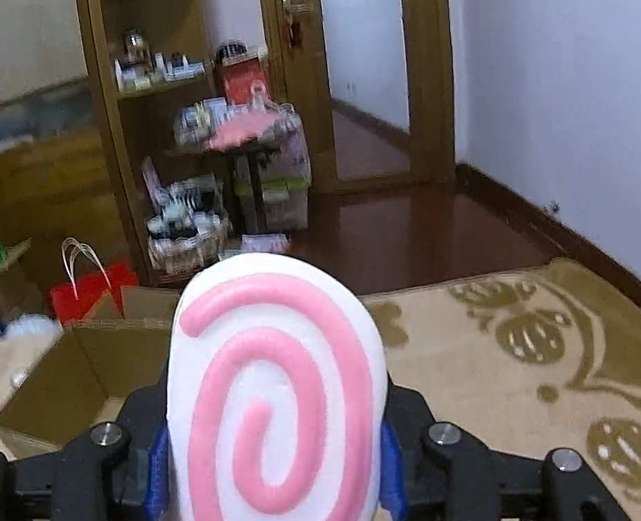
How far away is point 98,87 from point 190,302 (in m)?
1.34

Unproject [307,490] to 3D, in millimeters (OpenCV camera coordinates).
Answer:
(-2, 49, 81)

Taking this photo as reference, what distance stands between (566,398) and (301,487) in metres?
0.37

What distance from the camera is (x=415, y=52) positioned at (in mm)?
1855

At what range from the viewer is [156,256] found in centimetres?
129.9

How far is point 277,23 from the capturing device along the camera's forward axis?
1.66 m

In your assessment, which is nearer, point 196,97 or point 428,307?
point 428,307

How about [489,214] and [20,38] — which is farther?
[489,214]

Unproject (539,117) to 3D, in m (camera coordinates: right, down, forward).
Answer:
(0.886, -0.552, 1.459)

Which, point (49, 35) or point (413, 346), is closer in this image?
point (413, 346)

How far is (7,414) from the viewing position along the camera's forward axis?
257mm

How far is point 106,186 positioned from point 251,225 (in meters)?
0.57

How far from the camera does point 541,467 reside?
0.225ft

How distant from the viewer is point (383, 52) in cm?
186.2

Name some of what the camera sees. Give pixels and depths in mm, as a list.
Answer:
- swirl-patterned cushion (277,428): 83 mm

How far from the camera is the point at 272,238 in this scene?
1.43 m

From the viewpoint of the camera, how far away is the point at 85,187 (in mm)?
1338

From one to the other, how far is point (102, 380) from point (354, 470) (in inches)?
15.44
